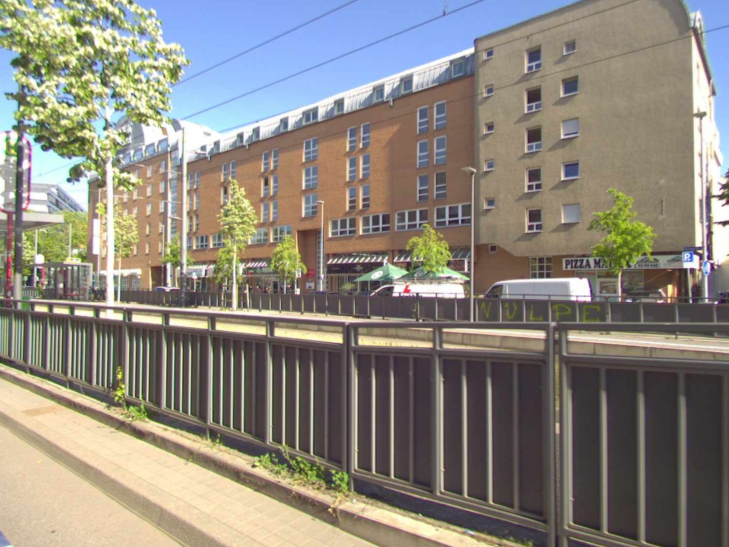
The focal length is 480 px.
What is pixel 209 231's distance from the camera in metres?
59.1

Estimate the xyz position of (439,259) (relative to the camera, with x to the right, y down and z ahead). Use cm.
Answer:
(487, -90, 3158)

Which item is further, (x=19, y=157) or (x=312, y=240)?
(x=312, y=240)

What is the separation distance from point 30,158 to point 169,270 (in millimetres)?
61253

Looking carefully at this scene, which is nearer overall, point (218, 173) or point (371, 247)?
point (371, 247)

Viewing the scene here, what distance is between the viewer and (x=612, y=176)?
1189 inches

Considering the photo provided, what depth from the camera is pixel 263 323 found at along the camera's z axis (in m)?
16.8

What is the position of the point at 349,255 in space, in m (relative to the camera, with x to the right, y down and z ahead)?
(-1.49, -1.71, 45.71)

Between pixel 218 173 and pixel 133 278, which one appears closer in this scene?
pixel 218 173

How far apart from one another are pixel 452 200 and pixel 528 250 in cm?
738

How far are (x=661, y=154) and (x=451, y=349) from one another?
24.7 m

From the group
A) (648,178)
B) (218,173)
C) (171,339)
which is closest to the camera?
(171,339)

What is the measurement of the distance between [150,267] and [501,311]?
64939 mm

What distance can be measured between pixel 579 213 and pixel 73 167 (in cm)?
3094

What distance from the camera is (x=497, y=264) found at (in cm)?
3612

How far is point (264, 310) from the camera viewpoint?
69.4 feet

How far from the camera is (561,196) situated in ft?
105

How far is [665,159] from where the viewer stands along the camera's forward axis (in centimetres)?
2849

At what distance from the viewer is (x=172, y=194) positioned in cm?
6651

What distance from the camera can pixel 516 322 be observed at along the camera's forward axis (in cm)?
1380

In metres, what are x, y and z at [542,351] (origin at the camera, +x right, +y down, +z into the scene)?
(3.92, 1.67, 10.81)

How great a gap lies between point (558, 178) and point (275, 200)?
97.0 ft

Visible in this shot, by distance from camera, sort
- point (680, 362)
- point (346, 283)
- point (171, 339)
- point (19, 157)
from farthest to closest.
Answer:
point (346, 283) > point (171, 339) > point (680, 362) > point (19, 157)
